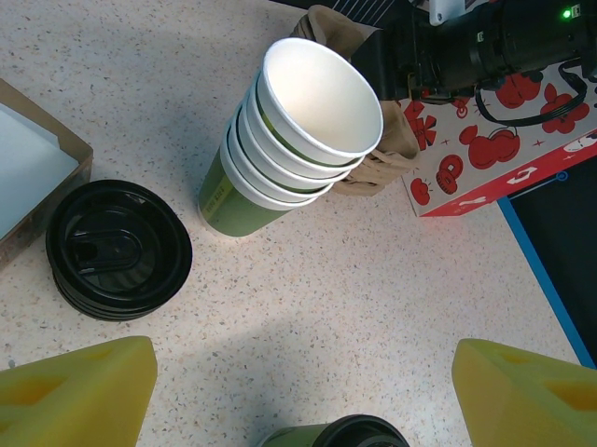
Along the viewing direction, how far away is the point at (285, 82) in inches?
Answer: Around 9.5 inches.
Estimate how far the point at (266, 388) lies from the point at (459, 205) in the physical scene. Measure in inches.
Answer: Around 14.2 inches.
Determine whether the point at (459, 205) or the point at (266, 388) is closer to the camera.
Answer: The point at (266, 388).
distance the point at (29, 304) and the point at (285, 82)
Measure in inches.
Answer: Around 9.2 inches.
